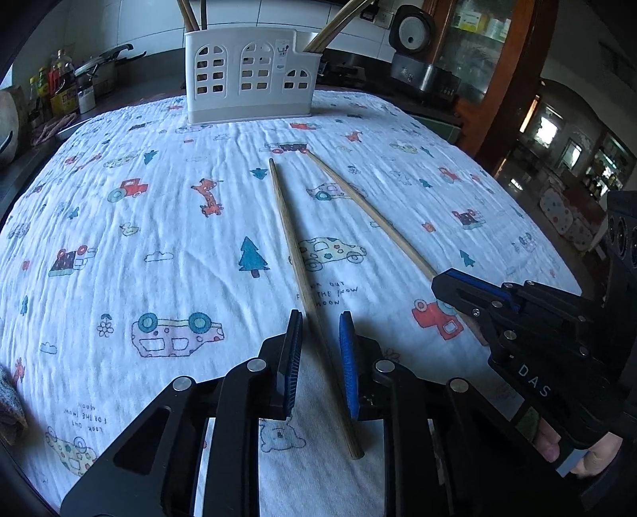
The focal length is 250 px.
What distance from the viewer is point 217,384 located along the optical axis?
70 millimetres

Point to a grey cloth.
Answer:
[10, 402]

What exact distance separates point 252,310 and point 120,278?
0.310ft

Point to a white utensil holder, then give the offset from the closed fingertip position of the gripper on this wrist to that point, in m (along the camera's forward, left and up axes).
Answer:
[251, 78], offset (0.126, 0.094, 0.276)

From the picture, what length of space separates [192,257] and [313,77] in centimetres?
31.6

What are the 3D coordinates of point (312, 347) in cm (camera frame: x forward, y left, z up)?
(12.0, 0.5, -4.6)

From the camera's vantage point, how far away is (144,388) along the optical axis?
8.6 centimetres

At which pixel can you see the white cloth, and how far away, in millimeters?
(159,239), 146 millimeters

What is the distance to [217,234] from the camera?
0.519 feet

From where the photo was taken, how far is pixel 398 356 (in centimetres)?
12.3

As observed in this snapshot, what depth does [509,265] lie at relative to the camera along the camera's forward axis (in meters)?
0.196

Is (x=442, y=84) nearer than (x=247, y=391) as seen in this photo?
No

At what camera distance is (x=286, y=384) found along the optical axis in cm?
7.1

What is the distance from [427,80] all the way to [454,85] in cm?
15.9

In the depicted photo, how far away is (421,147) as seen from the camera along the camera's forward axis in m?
0.340

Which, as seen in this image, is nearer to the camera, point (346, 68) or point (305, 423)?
point (305, 423)

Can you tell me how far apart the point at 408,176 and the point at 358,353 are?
232mm

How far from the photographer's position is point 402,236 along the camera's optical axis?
0.620ft

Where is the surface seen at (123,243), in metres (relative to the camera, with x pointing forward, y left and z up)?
(0.136, 0.144, 0.010)

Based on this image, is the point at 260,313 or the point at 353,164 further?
the point at 353,164
